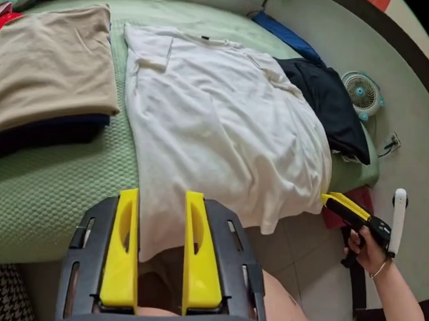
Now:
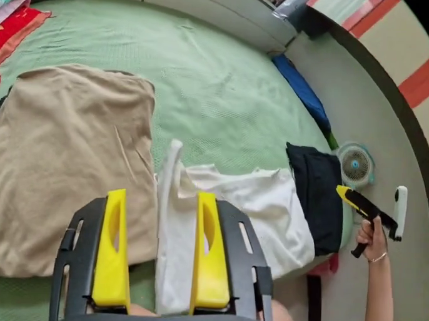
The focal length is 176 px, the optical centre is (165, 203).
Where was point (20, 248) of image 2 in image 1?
out of view
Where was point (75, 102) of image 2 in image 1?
[43, 22]
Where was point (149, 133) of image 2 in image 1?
[106, 30]
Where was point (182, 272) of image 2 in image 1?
[155, 136]
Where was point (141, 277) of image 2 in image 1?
[100, 146]
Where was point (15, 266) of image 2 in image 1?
out of view
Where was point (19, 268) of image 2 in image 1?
out of view
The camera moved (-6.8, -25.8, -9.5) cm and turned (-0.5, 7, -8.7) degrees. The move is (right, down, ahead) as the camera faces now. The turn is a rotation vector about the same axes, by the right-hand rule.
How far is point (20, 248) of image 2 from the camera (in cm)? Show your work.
Same point in image 1: out of view, so can't triangulate
Estimated depth ~ 20.0 cm
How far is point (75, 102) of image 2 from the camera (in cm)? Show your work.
Same point in image 1: (43, 22)
Lens distortion: too large to triangulate
Estimated depth ~ 25.5 cm
